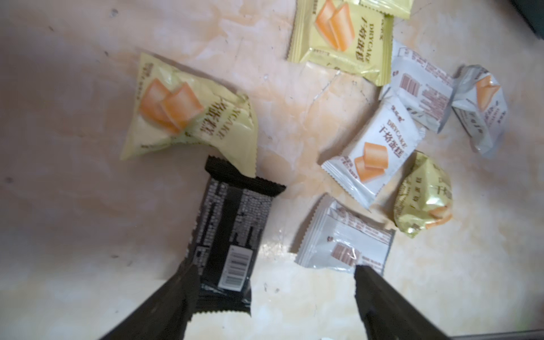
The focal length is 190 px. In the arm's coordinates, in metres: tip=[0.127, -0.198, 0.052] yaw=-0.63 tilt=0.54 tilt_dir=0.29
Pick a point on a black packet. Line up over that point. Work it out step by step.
Black packet: at (237, 201)
Spot straight below the gripper: (258, 248)
Offset right in the picture ≈ -0.015 m
Offset up in the picture ≈ 0.030 m
Picture right, in the arm's axes = (cos(yaw), sin(yaw)) = (cos(-0.63), sin(-0.63)) = (0.808, -0.589)
Picture up, in the arm's axes = (-sin(yaw), cos(yaw)) = (0.589, 0.808)
Move = offset right * picture right + offset up * picture up = -0.015 * (0.808, -0.589) + 0.030 * (0.589, 0.808) = (0.006, 0.033) m
Target = tip + move = (0.127, -0.198) + (0.006, 0.033) = (0.133, -0.165) m
Length of the move = sqrt(0.006^2 + 0.033^2) = 0.034 m
Lined up before moving (within 0.02 m)? 0.034 >= 0.02, so no
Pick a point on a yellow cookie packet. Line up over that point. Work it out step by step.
Yellow cookie packet: at (424, 202)
Spot straight below the gripper: (258, 248)
Offset right in the picture ≈ 0.141 m
Offset up in the picture ≈ 0.020 m
Picture right, in the arm's axes = (cos(yaw), sin(yaw)) = (cos(-0.63), sin(-0.63)) = (0.808, -0.589)
Picture up, in the arm's axes = (-sin(yaw), cos(yaw)) = (0.589, 0.808)
Move = offset right * picture right + offset up * picture up = 0.141 * (0.808, -0.589) + 0.020 * (0.589, 0.808) = (0.126, -0.067) m
Target = tip + move = (0.127, -0.198) + (0.126, -0.067) = (0.253, -0.265) m
Length of the move = sqrt(0.126^2 + (-0.067)^2) = 0.143 m
Lined up before moving (within 0.02 m)? 0.143 >= 0.02, so no
